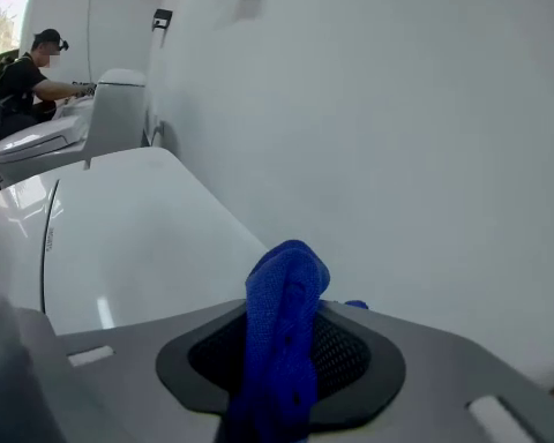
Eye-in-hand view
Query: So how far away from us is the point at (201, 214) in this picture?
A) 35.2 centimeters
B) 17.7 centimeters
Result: B
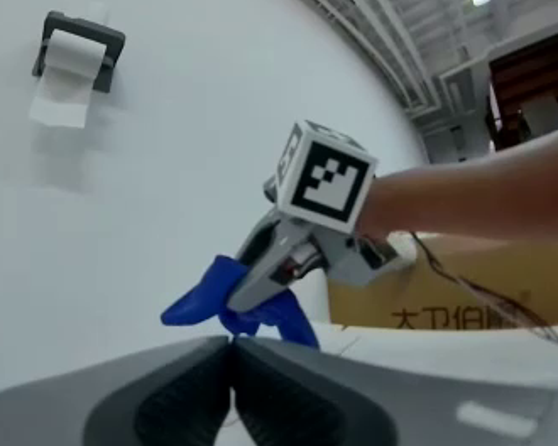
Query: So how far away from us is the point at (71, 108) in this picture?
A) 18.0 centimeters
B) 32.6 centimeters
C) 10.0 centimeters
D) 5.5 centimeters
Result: B
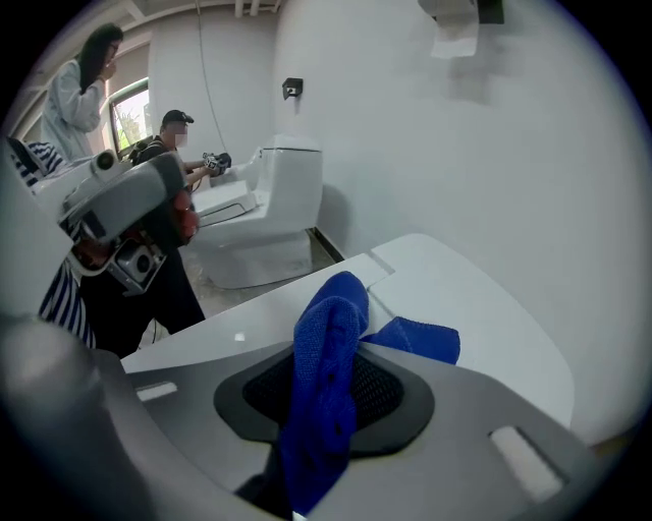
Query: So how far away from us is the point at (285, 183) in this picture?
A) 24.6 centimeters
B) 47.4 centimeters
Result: B
